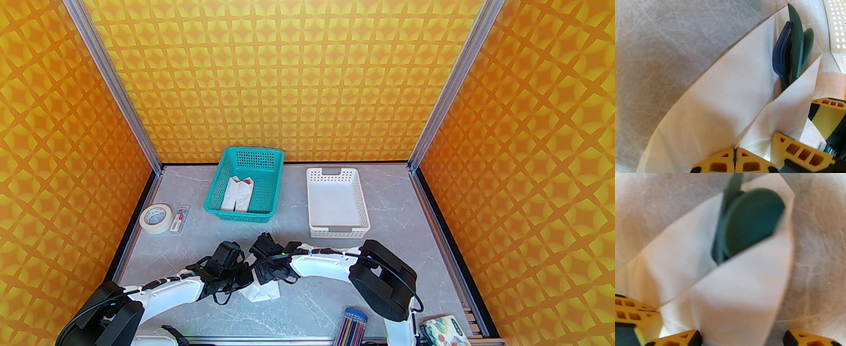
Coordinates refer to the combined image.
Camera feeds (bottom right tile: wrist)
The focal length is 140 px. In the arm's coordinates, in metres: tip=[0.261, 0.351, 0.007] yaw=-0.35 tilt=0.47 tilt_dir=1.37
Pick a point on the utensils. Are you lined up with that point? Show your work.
Utensils: at (748, 222)
Where the gripper would land: (743, 334)
Offset right in the picture ≈ 0.004 m
Offset up in the picture ≈ 0.073 m
Picture right, in the arm's axes = (cos(yaw), sin(yaw)) = (cos(-0.35), sin(-0.35)) = (0.939, -0.343)
Picture up, in the arm's axes = (-sin(yaw), cos(yaw)) = (0.343, 0.939)
Move = offset right × picture right + offset up × picture up = 0.004 × (0.939, -0.343) + 0.073 × (0.343, 0.939) = (0.029, 0.067) m
New position = tip + move = (0.261, 0.351) + (0.029, 0.067) = (0.290, 0.418) m
Distance to move = √(0.029² + 0.067²) = 0.073 m
Lined up (within 0.02 m)? 0.073 ≥ 0.02, so no
